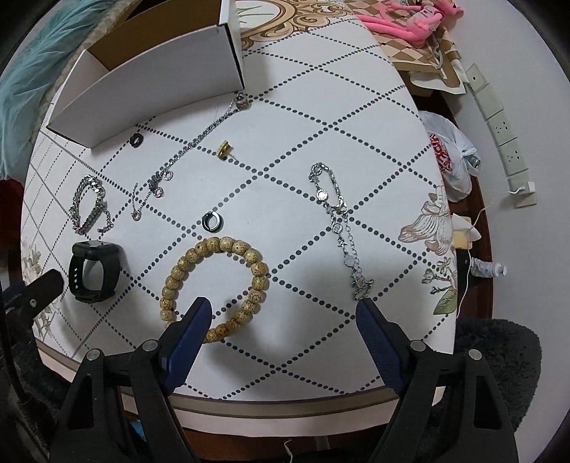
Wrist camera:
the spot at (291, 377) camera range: 5.5in
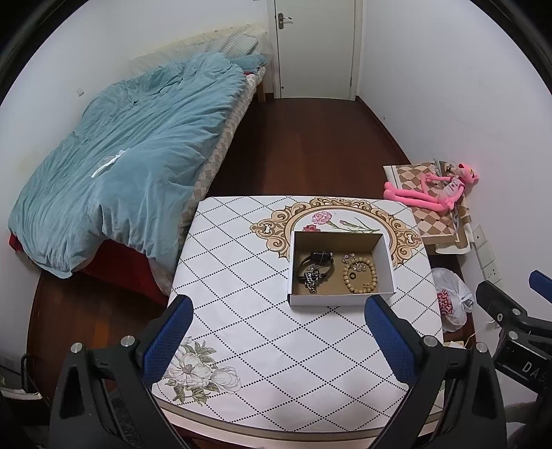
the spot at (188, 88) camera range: 35.6in
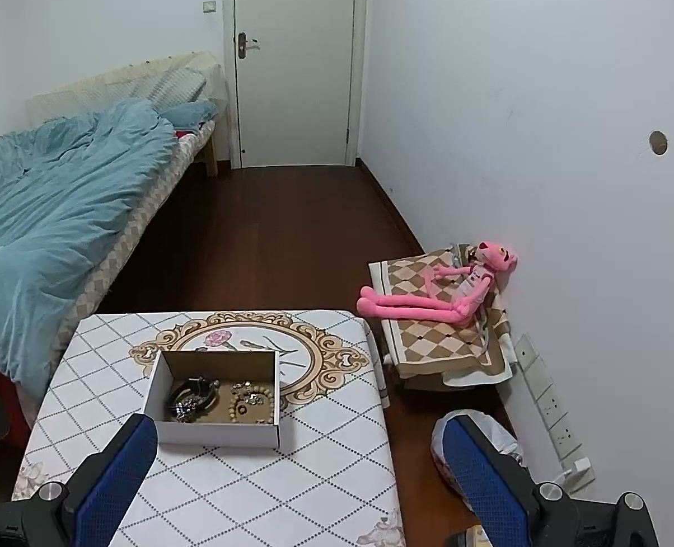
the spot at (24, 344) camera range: 16.1in
